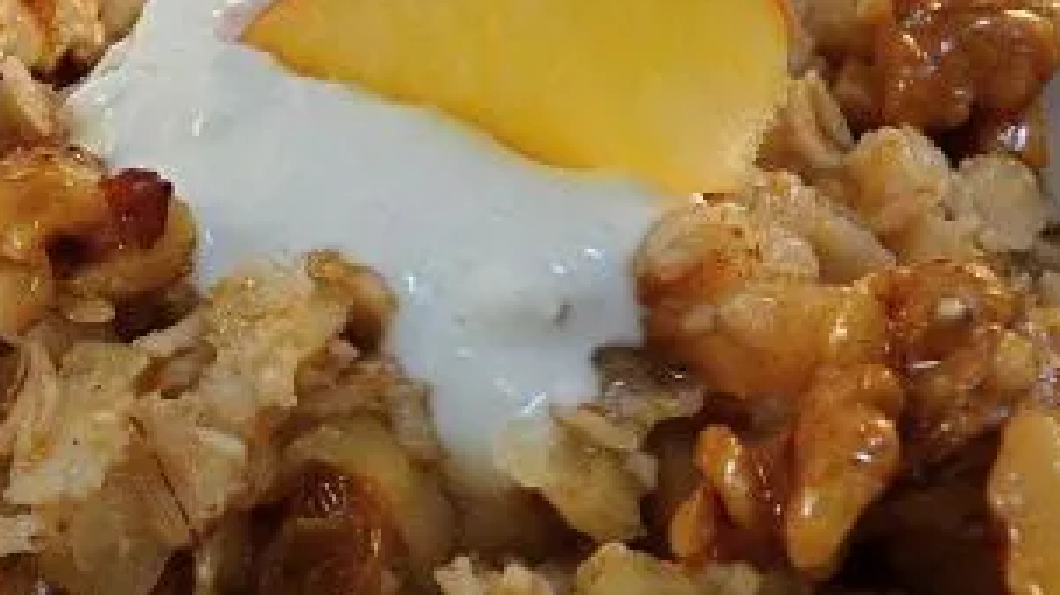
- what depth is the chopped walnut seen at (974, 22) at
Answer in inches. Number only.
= 13.3
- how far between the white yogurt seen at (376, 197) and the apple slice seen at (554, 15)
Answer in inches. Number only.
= 0.9
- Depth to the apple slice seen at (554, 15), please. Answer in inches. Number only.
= 12.2
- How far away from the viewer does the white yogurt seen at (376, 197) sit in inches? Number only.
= 12.2
